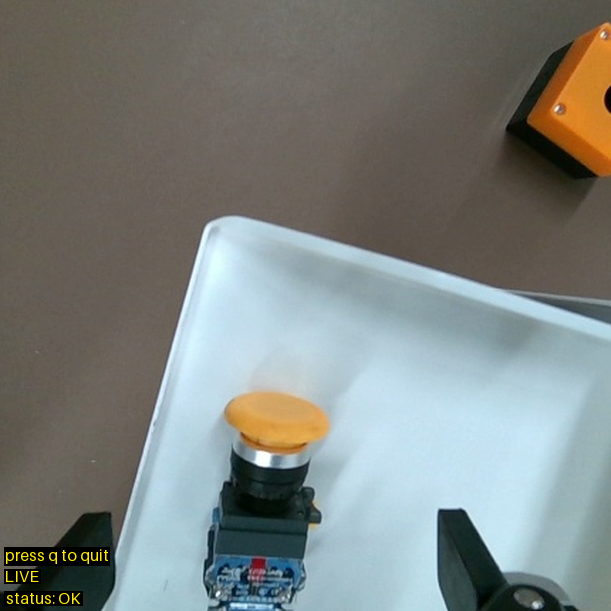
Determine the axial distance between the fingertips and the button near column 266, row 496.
~3.3 cm

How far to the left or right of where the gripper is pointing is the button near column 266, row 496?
0.5 cm to the left

